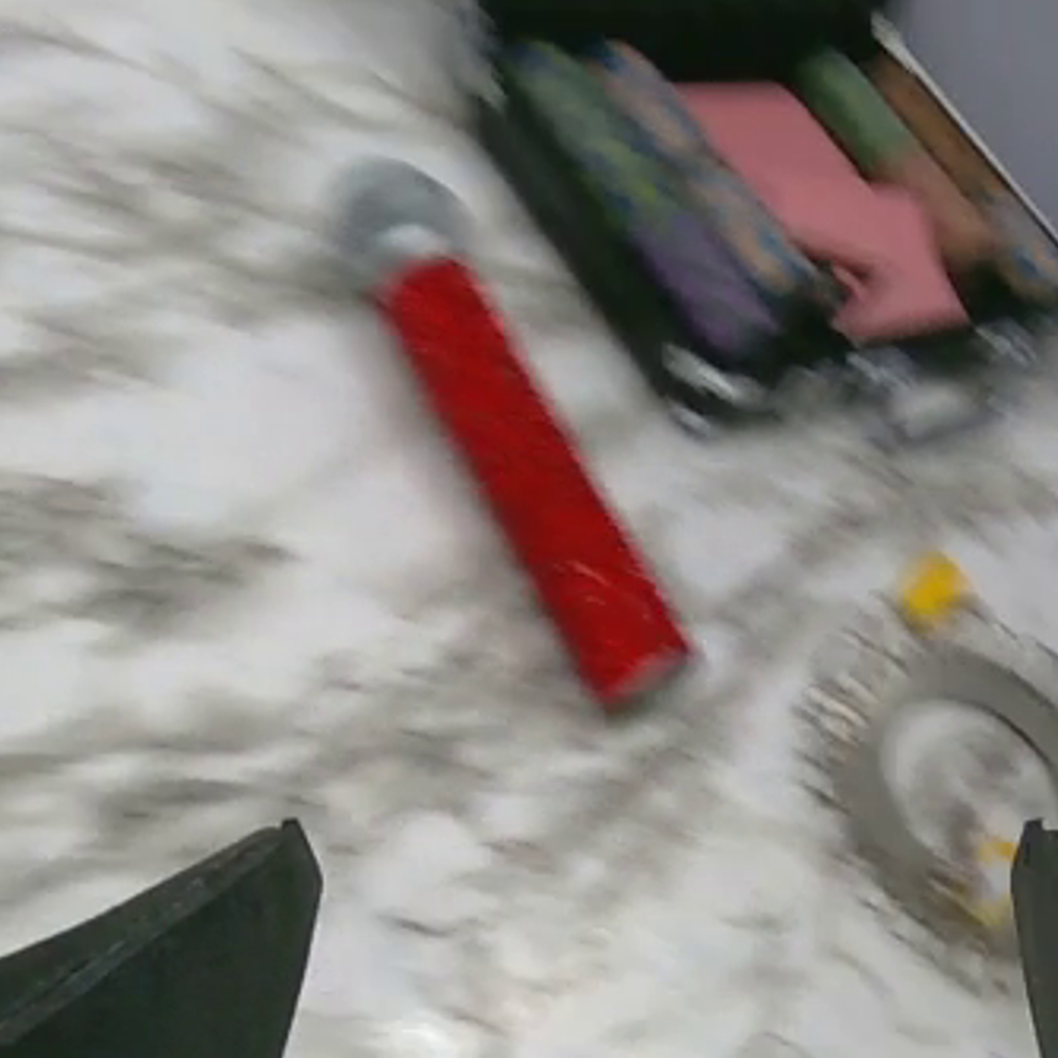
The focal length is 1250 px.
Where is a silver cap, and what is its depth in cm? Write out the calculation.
Pixel: (400, 216)
Edges: (337, 240), (450, 190)
Span in pixels = √((450 - 337)² + (240 - 190)²) = 124 px
Real span ≈ 4.7 cm
Depth = focal length × real span / span in pixels = 1250 × 4.7 / 124 = 47.4 cm
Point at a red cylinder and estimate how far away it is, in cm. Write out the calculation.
Pixel: (603, 603)
Edges: (488, 501), (574, 454)
Span in pixels = √((574 - 488)² + (501 - 454)²) = 98 px
Real span ≈ 3.5 cm
Depth = focal length × real span / span in pixels = 1250 × 3.5 / 98 = 44.6 cm
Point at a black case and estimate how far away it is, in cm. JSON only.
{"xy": [723, 7], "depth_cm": 64.7}
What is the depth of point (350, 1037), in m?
0.35
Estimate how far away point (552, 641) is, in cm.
44.5
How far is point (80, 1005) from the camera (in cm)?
9.4
